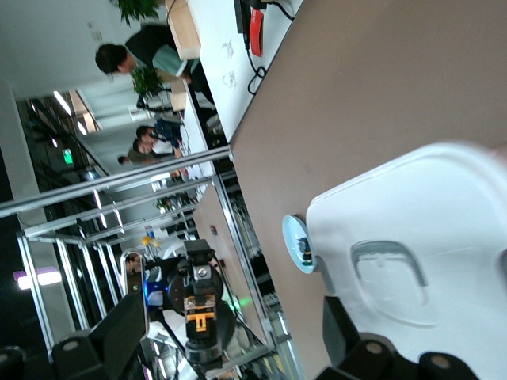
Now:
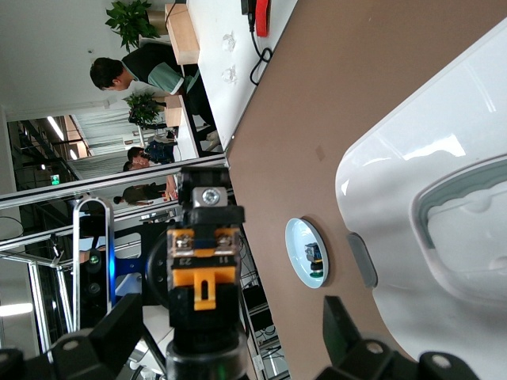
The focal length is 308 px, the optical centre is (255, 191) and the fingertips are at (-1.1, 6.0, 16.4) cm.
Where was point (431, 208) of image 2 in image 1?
[359, 255]
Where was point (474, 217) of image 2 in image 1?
[378, 268]
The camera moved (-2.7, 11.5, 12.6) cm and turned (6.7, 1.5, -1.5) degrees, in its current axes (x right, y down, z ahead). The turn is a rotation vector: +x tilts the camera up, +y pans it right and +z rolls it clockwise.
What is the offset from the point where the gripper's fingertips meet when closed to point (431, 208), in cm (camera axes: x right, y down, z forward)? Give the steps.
Match in image 1: (359, 255)
Lens distortion: small
With the camera's turn undone = (359, 255) rotated by (-6.7, -1.5, 1.5) degrees = (351, 296)
Parallax in y = 296 - 208 = 88 px
Pixels from centre = 296 - 191 = 105 px
Depth = (focal length * move down - pixels from centre * move ahead) / parallax = (308 * 11.5 - 105 * 12.6) / 88 = (3542 - 1323) / 88 = 2219 / 88 = 25.2 cm
Right of the camera = (x - centre x) * depth / focal length = (431 - 255) * 25.2 / 308 = 14.4 cm
Down from the camera = (y - centre y) * depth / focal length = (208 - 191) * 25.2 / 308 = 1.4 cm
From the fingertips = (right, down, depth) - fingertips = (14.4, 1.4, 25.2) - (-1.1, 6.0, 16.4) = (15.5, -4.6, 8.8) cm
Is that point where the fingertips would close? no
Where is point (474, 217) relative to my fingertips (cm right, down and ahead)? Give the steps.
Match in image 1: (378, 268)
Lens distortion: small
With the camera's turn undone = (378, 268) rotated by (-6.7, -1.5, 1.5) degrees = (371, 310)
Parallax in x = 371 - 474 = -103 px
Pixels from centre = 371 - 255 = 116 px
Depth = (focal length * move right - pixels from centre * move ahead) / parallax = (308 * (-2.7) - 116 * 12.6) / (-103) = (-831.6 - 1461.6) / (-103) = -2293.2 / (-103) = 22.3 cm
Right of the camera ≈ 16.1 cm
Down from the camera ≈ 1.9 cm
From the fingertips = (right, down, depth) - fingertips = (16.1, 1.9, 22.3) - (-1.1, 6.0, 16.4) = (17.2, -4.1, 5.9) cm
Is that point where the fingertips would close? no
